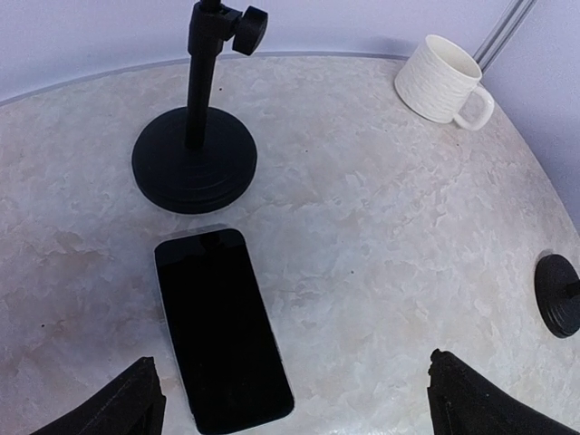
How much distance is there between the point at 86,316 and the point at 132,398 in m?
0.161

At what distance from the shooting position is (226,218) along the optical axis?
0.258m

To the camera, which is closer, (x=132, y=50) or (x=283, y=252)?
(x=283, y=252)

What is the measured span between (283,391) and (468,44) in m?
0.659

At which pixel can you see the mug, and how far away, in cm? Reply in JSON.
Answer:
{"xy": [439, 77], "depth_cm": 33.2}

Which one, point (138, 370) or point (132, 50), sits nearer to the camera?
point (138, 370)

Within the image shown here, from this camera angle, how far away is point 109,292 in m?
0.208

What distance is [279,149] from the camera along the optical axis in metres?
0.304

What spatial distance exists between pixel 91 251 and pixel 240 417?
16.7 centimetres

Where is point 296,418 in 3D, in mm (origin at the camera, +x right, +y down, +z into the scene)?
(4, 142, 198)

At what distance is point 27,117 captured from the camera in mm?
256

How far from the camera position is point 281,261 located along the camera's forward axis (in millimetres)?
252

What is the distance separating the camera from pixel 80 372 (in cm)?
17.5

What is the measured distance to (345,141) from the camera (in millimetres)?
330

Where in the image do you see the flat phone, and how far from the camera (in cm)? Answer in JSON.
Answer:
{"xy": [223, 326], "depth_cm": 21.0}

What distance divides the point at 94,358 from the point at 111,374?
0.017m

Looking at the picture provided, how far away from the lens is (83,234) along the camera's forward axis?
22.2 cm

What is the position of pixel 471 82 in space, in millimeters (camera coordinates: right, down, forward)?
(221, -165, 325)

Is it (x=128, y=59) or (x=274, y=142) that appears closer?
(x=274, y=142)
